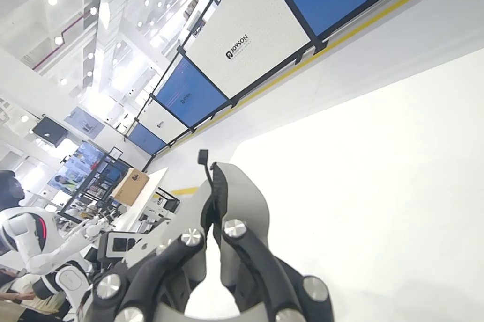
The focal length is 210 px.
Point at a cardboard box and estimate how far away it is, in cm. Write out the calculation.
Pixel: (125, 193)
Opposite edges: (119, 202), (140, 171)
Apparent span = √((140 − 119)² + (202 − 171)²) = 37 px
Actual span ≈ 31.0 cm
Distance = focal length × actual span / apparent span = 210 × 31.0 / 37 = 175.9 cm
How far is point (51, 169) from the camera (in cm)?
430.8
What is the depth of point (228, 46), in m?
2.425
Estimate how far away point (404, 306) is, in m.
0.216
